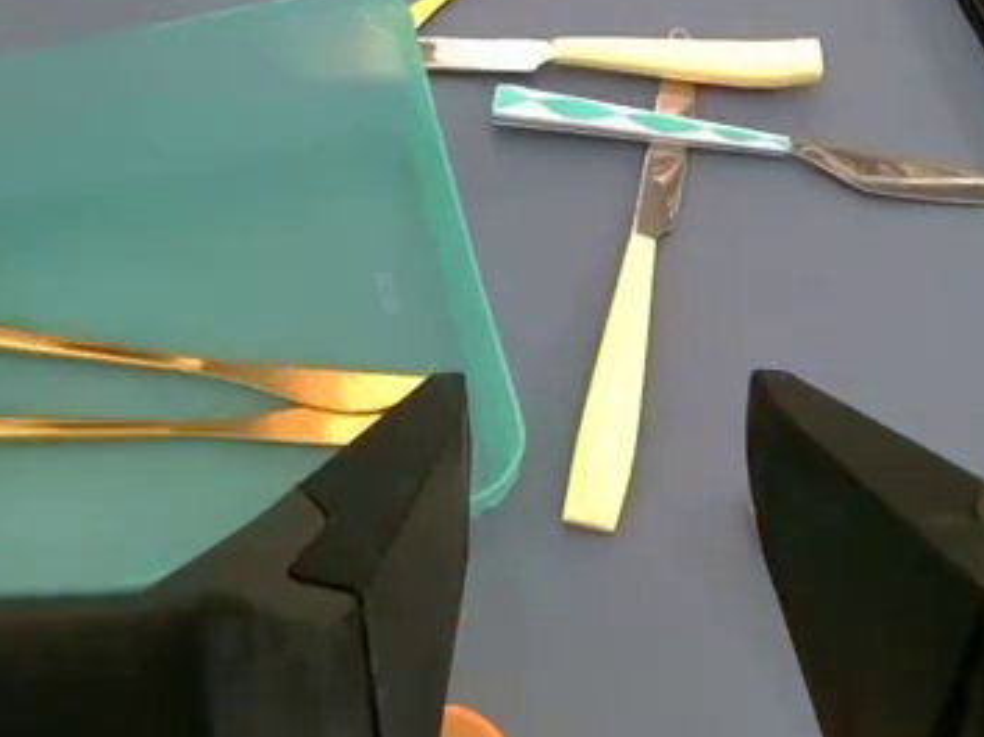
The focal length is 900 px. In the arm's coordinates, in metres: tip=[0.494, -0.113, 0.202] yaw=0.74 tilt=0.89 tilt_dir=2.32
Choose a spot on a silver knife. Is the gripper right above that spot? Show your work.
Silver knife: at (721, 62)
Spot straight below the gripper: (568, 659)
Offset right in the picture ~ 0.067 m
Offset up in the picture ~ 0.227 m
Picture right, in the arm's axes = (cos(yaw), sin(yaw)) = (cos(0.74), sin(0.74)) = (0.738, 0.674)
Picture up, in the arm's axes = (-sin(yaw), cos(yaw)) = (-0.674, 0.738)
Move = offset right * picture right + offset up * picture up = 0.067 * (0.738, 0.674) + 0.227 * (-0.674, 0.738) = (-0.104, 0.213) m
Target = tip + move = (0.494, -0.113) + (-0.104, 0.213) = (0.390, 0.100) m
Length of the move = sqrt((-0.104)**2 + 0.213**2) = 0.237 m
Lined up (within 0.02 m)? 0.237 >= 0.02, so no
